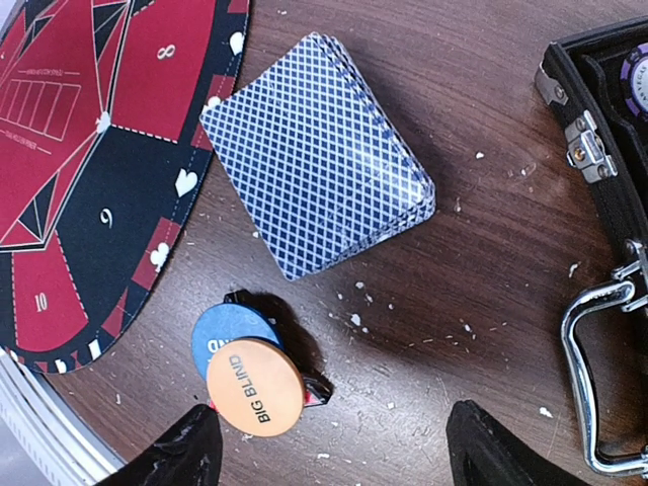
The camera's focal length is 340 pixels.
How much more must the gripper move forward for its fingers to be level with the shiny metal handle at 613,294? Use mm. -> ~23 mm.
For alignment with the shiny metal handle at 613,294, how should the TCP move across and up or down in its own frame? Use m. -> 0.110 m to the right, 0.027 m up.
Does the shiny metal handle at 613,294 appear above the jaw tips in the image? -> Yes.
